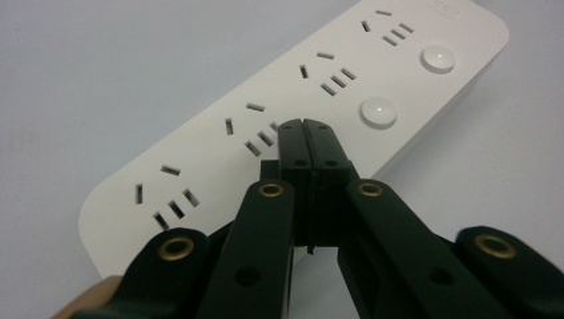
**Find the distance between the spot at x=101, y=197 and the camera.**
10 centimeters

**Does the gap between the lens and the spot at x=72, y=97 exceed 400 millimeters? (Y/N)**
N

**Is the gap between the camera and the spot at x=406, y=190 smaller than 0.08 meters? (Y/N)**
N

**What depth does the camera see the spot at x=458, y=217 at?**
13 centimeters

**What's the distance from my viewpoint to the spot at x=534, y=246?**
13 centimeters

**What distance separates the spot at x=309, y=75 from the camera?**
13 centimeters

